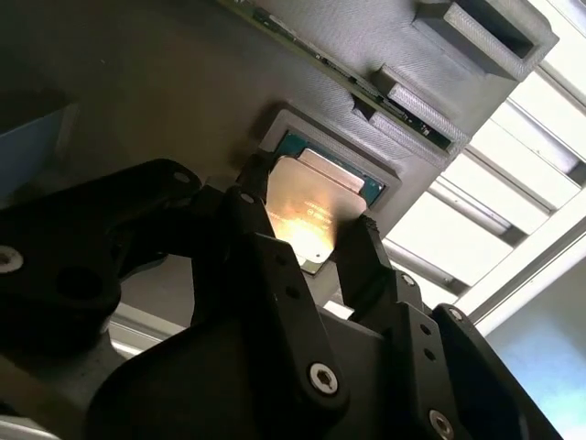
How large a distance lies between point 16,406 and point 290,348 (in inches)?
1.71

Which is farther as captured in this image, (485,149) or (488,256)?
(488,256)

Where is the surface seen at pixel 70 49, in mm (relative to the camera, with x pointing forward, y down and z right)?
(128, -61, -79)

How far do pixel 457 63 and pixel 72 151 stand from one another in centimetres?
15.5

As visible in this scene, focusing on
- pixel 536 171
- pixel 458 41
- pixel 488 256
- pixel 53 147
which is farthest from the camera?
pixel 488 256

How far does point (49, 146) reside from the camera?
5.53 inches

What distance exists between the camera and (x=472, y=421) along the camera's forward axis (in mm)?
89

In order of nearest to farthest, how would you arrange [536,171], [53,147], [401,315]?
[401,315] < [53,147] < [536,171]

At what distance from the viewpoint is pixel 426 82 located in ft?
0.446

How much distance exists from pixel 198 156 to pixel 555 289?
248 mm

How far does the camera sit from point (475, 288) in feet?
0.660

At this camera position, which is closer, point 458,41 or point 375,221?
point 458,41

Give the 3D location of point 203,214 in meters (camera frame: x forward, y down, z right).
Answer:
(0.105, -0.001, -0.026)

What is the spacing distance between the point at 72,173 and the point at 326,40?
4.58 inches

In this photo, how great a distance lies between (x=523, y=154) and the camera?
16.2 cm

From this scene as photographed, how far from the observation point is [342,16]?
0.125 metres

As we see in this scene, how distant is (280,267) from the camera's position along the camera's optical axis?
0.085 m

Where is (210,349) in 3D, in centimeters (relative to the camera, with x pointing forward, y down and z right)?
(6.9, 2.5, -1.6)

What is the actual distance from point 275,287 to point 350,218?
7.9 centimetres

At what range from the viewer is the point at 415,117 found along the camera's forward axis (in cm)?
12.5

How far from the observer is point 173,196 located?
10.0 cm

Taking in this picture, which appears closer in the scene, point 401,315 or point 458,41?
point 401,315

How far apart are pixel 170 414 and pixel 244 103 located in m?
0.113
